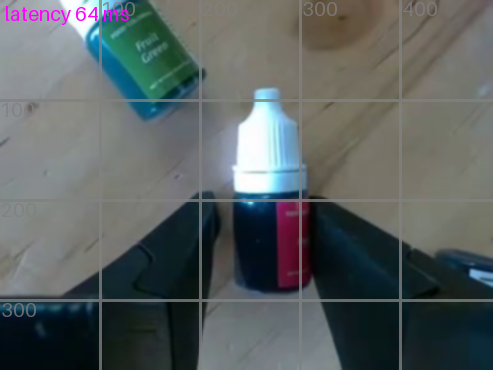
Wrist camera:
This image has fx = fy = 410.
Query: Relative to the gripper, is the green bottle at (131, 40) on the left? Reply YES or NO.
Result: YES
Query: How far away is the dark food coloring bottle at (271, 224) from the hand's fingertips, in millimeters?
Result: 21 millimetres
